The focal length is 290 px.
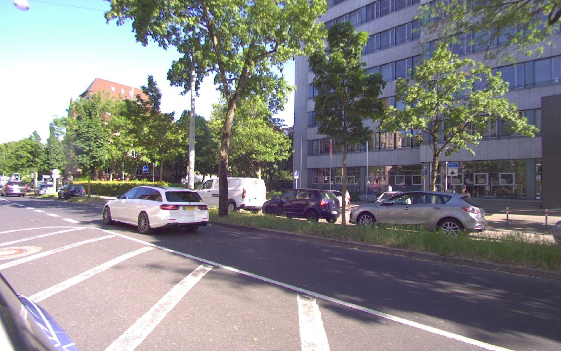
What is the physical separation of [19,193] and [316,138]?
34516 millimetres

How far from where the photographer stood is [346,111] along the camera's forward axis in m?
9.64

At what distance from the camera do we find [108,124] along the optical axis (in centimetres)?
4483

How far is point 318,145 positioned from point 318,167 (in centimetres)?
280

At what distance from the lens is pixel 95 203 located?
24.2 metres

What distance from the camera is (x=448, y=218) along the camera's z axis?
29.5 ft

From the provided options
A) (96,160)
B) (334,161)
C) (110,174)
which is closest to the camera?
(96,160)

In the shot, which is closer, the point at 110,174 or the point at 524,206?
the point at 524,206

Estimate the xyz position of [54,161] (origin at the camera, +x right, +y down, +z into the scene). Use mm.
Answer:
(-25286, -1462, 33223)

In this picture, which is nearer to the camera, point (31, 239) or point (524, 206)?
point (31, 239)

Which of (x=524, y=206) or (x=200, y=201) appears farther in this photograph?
(x=524, y=206)

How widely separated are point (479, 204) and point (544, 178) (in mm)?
20119

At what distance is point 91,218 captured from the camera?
504 inches

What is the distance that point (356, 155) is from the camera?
34.6 metres

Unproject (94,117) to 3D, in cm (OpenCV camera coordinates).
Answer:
(-1579, -485, 2537)

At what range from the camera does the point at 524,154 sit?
74.6ft

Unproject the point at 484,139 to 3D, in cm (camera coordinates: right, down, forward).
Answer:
(1758, -291, 2467)

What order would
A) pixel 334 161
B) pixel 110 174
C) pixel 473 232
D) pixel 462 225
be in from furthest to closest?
pixel 110 174 > pixel 334 161 > pixel 462 225 > pixel 473 232

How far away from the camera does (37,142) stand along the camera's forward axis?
40.6 meters

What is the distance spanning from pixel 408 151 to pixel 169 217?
2858cm

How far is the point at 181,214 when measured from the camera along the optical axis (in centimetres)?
785

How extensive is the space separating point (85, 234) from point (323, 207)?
8.07m

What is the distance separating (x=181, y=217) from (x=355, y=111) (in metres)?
6.78
